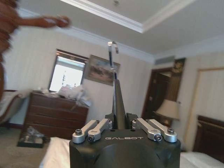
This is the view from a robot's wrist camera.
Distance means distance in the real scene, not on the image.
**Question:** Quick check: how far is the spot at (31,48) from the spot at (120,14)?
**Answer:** Approx. 2.01 m

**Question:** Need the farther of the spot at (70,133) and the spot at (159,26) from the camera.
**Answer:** The spot at (70,133)

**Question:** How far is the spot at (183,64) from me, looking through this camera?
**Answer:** Approx. 2.80 m

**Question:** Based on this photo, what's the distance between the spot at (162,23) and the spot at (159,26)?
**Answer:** Approx. 0.09 m

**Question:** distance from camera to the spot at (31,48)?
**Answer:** Approx. 2.93 m

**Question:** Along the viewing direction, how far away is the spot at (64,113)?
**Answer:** Approx. 2.74 m

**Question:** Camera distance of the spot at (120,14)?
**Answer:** Approx. 2.45 m

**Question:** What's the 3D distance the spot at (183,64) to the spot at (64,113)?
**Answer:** Approx. 2.61 m

